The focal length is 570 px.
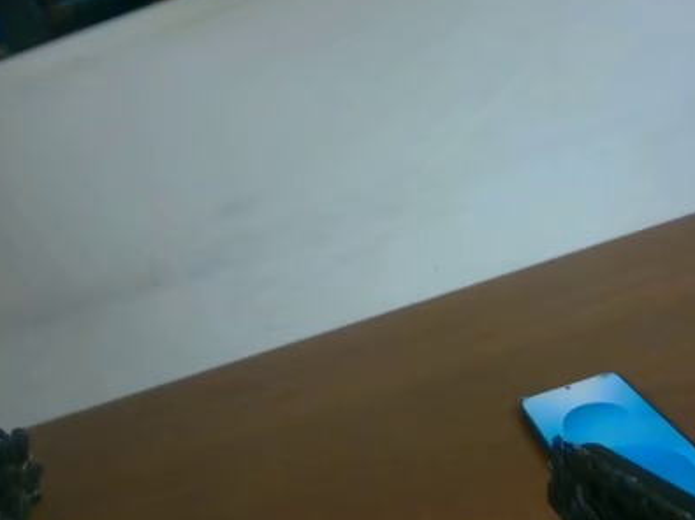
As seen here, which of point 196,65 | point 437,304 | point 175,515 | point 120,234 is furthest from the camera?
point 437,304

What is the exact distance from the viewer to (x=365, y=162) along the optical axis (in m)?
0.61

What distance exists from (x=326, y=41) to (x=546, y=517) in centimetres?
45.3

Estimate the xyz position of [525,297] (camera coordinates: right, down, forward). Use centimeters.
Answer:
(18.1, 3.9, 60.2)

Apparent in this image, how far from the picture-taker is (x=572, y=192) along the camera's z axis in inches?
25.35

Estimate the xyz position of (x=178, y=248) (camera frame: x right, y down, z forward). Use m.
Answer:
(-0.185, -0.012, 0.612)

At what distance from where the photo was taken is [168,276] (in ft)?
2.04

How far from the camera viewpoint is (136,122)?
1.866 feet

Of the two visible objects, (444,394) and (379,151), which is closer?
(444,394)

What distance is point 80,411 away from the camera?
2.148ft

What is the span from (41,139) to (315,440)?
406 millimetres

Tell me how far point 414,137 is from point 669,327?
29.3cm

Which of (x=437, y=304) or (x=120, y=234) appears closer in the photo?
(x=120, y=234)

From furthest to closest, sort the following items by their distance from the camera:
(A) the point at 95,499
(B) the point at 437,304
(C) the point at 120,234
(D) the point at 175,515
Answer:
(B) the point at 437,304 → (C) the point at 120,234 → (A) the point at 95,499 → (D) the point at 175,515

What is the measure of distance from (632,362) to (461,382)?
13.2cm

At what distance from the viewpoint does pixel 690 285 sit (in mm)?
534

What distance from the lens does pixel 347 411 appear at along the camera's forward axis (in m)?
0.50

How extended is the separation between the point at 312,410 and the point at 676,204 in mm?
467

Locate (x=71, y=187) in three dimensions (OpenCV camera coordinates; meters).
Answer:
(-0.291, -0.077, 0.581)

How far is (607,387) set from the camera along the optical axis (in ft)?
1.39

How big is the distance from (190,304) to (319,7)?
340mm

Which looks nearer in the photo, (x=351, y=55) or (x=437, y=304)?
(x=351, y=55)

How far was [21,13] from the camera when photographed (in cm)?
52.9
